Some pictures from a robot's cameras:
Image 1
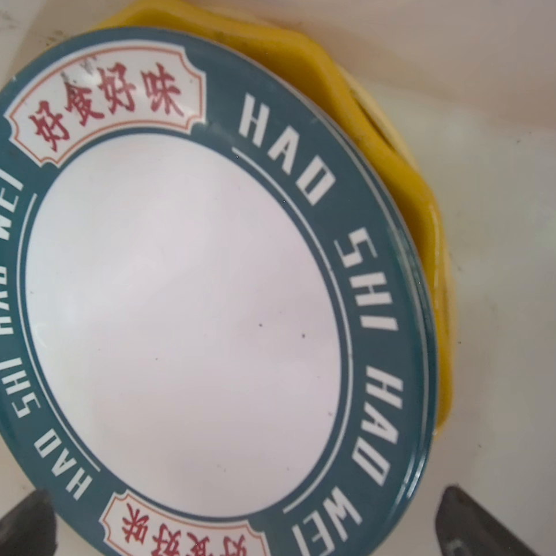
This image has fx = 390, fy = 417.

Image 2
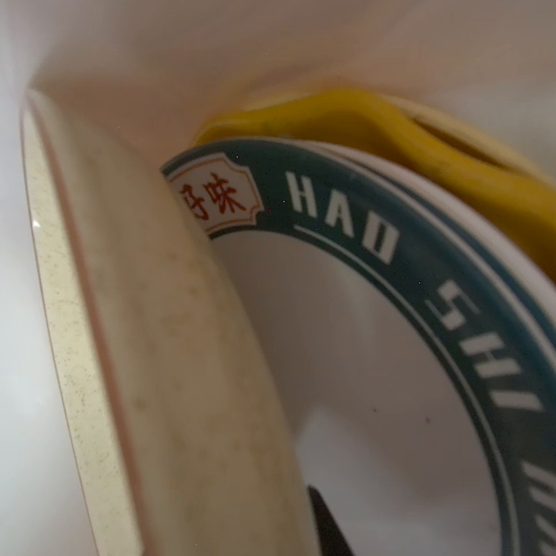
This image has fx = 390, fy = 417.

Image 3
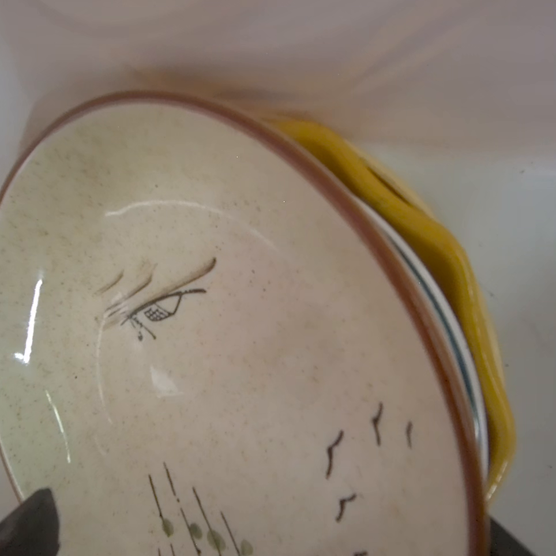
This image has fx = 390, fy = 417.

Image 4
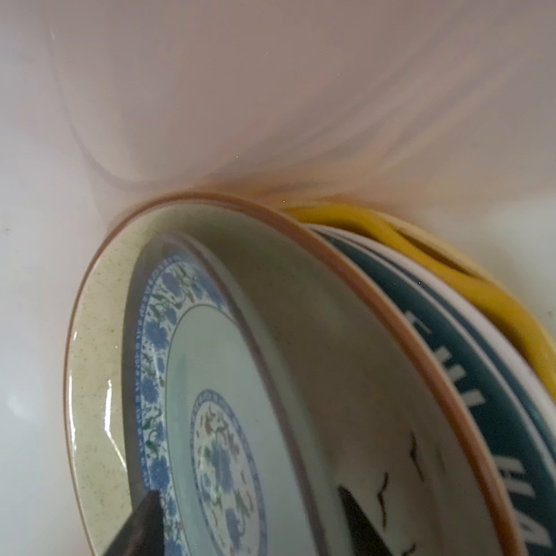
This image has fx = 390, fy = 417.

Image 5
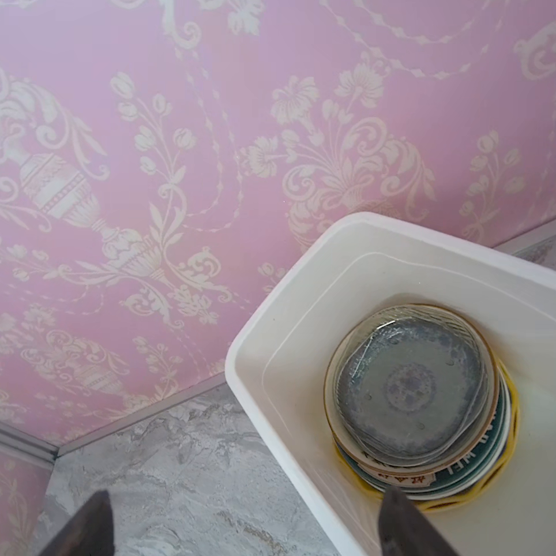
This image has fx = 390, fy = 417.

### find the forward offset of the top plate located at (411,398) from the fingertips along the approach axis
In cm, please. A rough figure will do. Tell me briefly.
25cm more.

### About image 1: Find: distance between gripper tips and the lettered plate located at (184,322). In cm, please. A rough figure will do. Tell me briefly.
The gap is 6cm.

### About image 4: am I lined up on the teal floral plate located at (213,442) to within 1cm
no

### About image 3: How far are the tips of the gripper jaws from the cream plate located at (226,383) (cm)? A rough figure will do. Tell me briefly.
4cm.

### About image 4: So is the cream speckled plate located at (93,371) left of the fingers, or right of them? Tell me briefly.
The cream speckled plate located at (93,371)? left.

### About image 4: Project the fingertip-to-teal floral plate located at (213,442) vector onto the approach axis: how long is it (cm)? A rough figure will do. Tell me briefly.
Roughly 4cm.

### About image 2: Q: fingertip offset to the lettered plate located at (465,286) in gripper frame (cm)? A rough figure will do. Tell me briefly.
Estimate: 4cm to the right, 6cm up and 0cm back.

